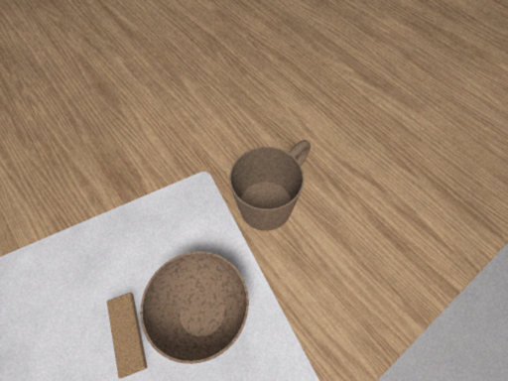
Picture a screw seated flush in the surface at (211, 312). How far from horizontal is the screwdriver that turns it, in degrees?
90°.

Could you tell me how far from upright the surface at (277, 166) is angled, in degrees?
6°.

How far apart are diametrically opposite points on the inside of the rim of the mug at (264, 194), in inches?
2.7 in.

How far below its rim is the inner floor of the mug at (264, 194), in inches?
2.3 in.

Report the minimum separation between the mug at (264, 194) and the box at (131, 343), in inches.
5.3 in.

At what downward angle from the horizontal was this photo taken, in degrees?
61°.

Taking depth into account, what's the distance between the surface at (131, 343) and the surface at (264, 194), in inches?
7.8 in.

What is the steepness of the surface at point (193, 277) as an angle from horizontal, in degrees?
53°.

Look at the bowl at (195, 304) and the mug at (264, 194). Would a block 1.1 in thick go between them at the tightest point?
Yes.

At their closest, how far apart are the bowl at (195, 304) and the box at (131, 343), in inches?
1.0 in.

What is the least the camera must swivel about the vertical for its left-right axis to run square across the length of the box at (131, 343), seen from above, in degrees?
19°.

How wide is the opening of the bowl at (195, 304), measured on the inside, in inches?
3.5 in.

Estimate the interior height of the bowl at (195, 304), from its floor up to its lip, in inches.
1.7 in.

